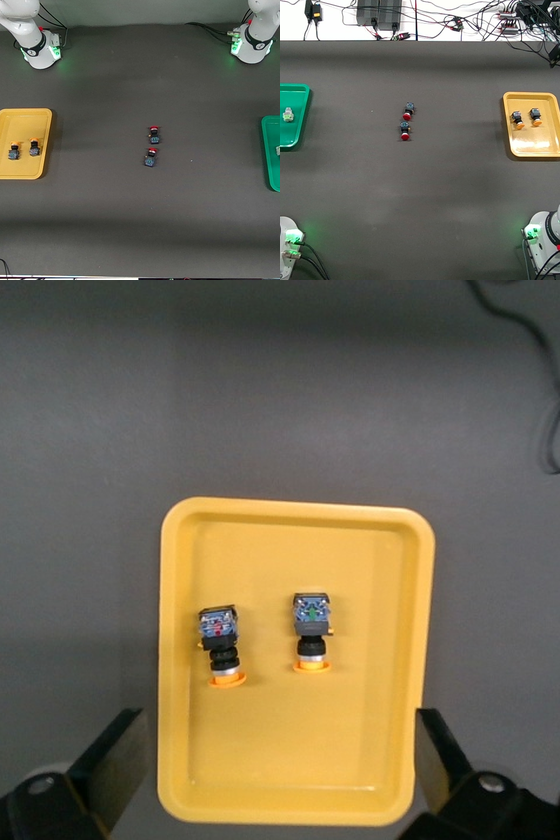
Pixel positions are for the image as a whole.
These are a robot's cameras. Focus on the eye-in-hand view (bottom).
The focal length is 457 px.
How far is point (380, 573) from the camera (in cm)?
47.8
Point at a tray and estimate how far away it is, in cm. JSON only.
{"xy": [311, 562], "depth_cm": 47.3}
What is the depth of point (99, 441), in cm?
45.3
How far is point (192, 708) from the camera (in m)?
0.483
